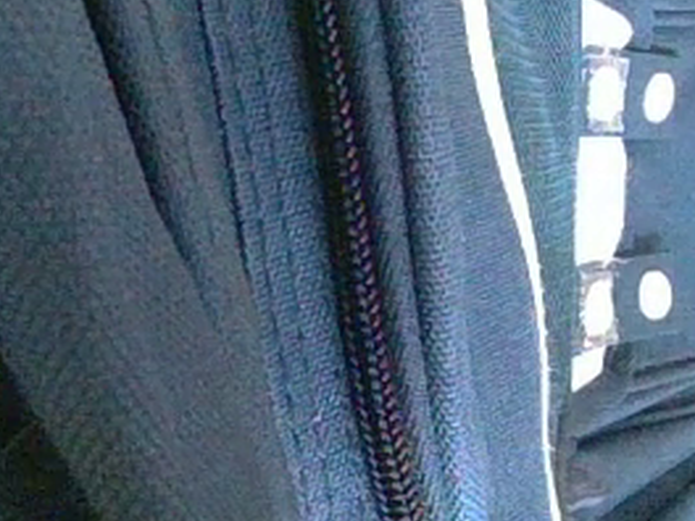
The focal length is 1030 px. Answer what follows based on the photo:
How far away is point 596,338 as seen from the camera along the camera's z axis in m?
0.32

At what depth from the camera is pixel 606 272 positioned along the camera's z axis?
0.32m

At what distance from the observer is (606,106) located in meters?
0.30

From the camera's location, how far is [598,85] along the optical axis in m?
0.30

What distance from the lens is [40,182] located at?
0.07 metres

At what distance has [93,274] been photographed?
71 mm

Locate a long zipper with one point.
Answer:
[348,267]

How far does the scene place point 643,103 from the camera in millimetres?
320
